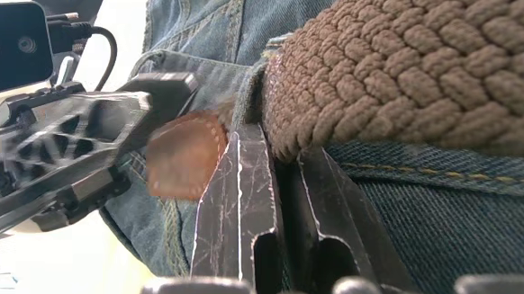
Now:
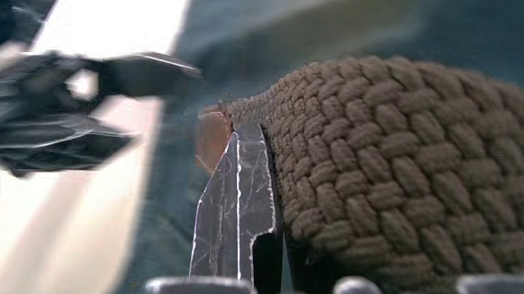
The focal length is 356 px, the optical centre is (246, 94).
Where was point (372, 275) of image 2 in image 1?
on the gripper
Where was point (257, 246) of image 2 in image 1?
on the gripper
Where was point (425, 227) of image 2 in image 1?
on the gripper
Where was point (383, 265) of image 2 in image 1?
on the gripper
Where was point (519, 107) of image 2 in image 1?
on the gripper
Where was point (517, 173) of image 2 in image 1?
on the gripper
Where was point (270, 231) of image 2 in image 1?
on the gripper
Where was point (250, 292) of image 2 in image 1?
on the gripper
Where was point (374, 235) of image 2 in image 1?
on the gripper
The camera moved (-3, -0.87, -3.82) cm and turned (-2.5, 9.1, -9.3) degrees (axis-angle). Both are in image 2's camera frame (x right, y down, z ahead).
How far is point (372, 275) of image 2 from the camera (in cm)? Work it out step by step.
Same point in image 1: it moves with the camera, so can't triangulate
Depth by eye ≈ 5.6 cm
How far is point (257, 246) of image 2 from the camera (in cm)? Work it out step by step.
Same point in image 1: it moves with the camera, so can't triangulate
Depth by eye ≈ 5.7 cm
